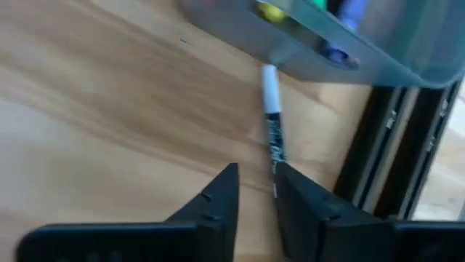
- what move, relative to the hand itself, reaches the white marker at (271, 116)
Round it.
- Estimate: 0.01 m right, 0.01 m up and 0.06 m forward.
